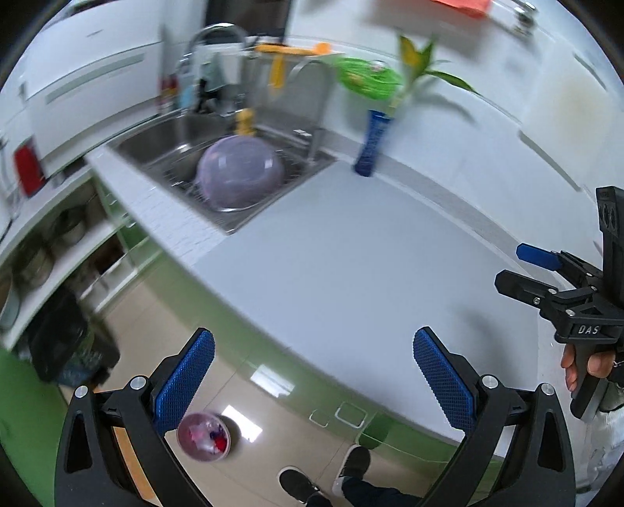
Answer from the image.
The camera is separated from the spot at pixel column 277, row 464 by 75 centimetres.
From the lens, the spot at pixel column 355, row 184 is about 57 centimetres away.
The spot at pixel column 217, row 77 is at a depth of 58 centimetres.
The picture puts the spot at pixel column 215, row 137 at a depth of 75 centimetres.
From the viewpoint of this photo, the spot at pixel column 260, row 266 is 36 centimetres away.
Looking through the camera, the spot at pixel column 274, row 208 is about 45 centimetres away.
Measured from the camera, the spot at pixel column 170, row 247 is 35 centimetres away.
